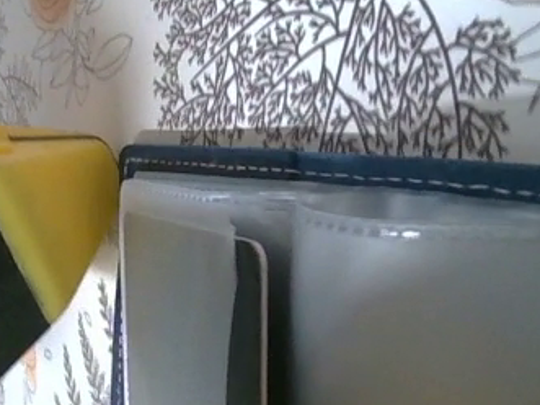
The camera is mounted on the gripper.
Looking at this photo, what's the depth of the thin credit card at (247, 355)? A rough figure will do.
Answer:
9 cm or so.
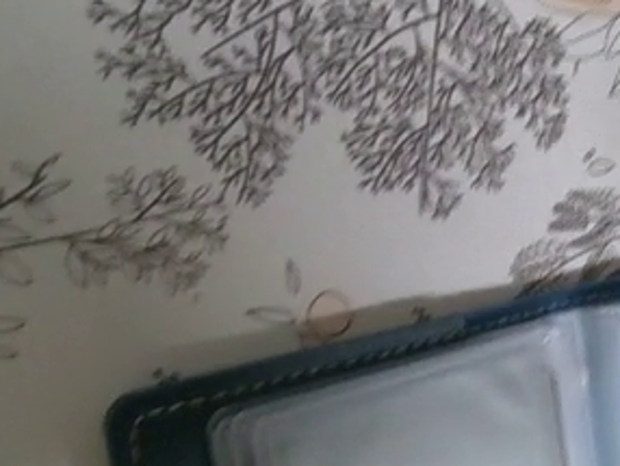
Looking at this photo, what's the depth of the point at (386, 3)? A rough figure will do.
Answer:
14 cm or so.
